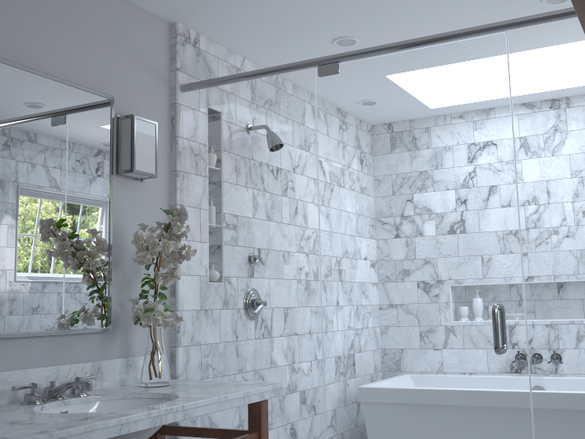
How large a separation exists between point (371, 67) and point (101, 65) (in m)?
4.69

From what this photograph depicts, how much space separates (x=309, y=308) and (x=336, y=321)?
1.02 feet

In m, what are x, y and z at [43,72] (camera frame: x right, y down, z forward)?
(-0.94, -0.55, 2.76)

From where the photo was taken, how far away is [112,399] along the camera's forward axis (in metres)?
2.73

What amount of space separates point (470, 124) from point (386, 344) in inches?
99.2

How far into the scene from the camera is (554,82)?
7.38m

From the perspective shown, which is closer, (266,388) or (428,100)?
(266,388)

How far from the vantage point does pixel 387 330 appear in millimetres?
6971

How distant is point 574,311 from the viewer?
6411mm

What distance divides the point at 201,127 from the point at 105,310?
4505 millimetres

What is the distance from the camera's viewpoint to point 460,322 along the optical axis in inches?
261

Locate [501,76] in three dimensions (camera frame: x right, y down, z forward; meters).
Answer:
(2.22, -1.52, 7.64)

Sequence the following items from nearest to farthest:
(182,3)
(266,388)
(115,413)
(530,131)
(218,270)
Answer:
(115,413) < (266,388) < (182,3) < (218,270) < (530,131)

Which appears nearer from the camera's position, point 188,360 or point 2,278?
point 2,278

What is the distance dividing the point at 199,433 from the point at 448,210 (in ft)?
15.7

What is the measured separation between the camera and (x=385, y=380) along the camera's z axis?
251 inches

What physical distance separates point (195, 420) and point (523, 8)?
12.9 feet

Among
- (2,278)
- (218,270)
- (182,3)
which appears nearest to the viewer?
(2,278)

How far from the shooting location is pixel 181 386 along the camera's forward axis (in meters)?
2.93

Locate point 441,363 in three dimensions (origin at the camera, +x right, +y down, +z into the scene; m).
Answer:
(1.34, 1.29, 6.56)

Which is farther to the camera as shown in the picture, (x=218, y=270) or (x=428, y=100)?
(x=428, y=100)

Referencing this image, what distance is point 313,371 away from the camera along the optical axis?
6.22 meters

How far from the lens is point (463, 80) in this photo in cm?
779
